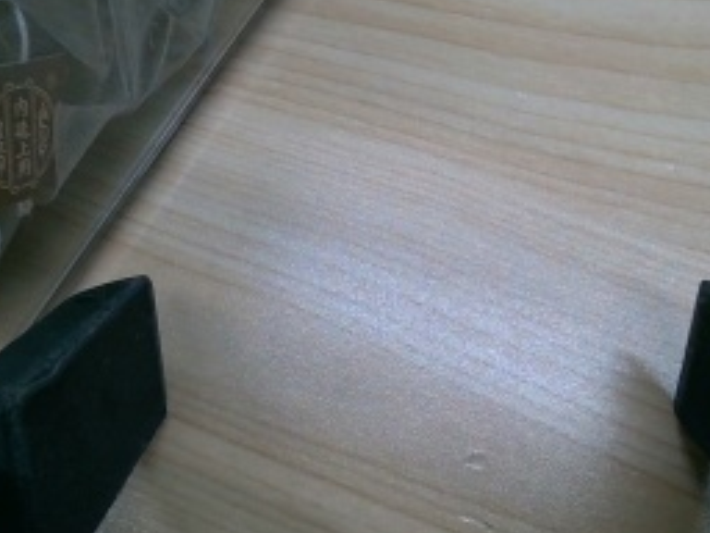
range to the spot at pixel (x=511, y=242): 11.1 cm.
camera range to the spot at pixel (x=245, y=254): 11.2 cm.
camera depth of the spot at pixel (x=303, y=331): 10.5 cm.
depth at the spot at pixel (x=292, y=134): 12.4 cm.
